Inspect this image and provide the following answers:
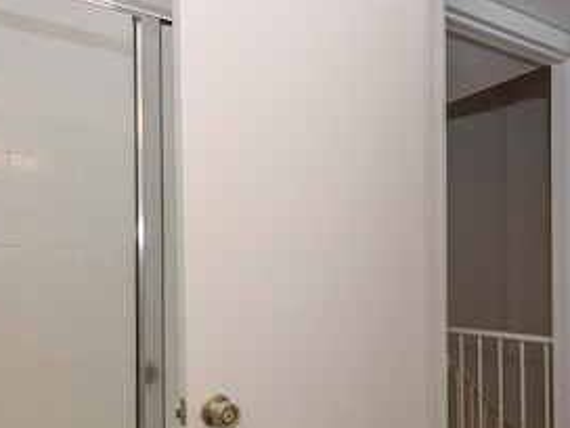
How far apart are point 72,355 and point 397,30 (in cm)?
152

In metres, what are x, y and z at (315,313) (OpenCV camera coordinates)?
(0.07, 0.23, 1.07)

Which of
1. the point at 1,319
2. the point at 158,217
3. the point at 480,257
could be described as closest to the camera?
the point at 158,217

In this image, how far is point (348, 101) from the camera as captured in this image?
1182 millimetres

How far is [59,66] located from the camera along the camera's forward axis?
187 centimetres

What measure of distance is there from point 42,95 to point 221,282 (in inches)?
49.9

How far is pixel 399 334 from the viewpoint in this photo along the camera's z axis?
121 centimetres

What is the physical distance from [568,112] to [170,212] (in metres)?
1.63

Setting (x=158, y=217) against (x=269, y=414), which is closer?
(x=269, y=414)

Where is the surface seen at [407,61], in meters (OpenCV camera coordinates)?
(0.32, -0.38, 1.32)

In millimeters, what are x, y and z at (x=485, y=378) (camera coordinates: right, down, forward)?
(1165, 964, 2707)

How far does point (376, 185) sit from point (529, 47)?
3.60ft

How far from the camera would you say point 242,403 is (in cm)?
94

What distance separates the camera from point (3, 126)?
177 cm

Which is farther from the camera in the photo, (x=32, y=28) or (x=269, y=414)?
(x=32, y=28)

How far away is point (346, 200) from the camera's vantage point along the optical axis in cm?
115

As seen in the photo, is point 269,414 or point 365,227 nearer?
point 269,414

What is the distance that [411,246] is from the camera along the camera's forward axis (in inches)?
49.3

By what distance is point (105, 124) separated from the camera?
6.32 feet

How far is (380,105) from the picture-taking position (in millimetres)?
1241

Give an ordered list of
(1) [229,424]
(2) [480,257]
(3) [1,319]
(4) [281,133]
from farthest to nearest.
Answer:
(2) [480,257], (3) [1,319], (4) [281,133], (1) [229,424]

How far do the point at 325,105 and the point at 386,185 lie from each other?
0.25m

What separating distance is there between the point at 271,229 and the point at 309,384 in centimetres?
35
